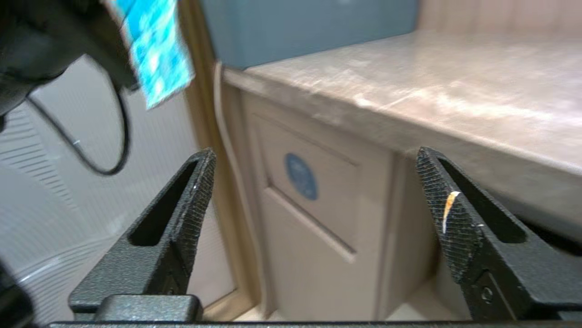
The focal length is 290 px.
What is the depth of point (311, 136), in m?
0.50
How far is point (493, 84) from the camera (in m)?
0.35
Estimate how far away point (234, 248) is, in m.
0.88
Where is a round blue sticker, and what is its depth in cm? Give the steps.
Location: (300, 173)
Endpoints: (286, 153), (316, 198)
Span in the image = √((316 - 286)² + (198 - 153)²) = 54 px
True span ≈ 10.8 cm
Distance from the camera = focal length · true span / span in the image = 290 · 10.8 / 54 = 58.0 cm
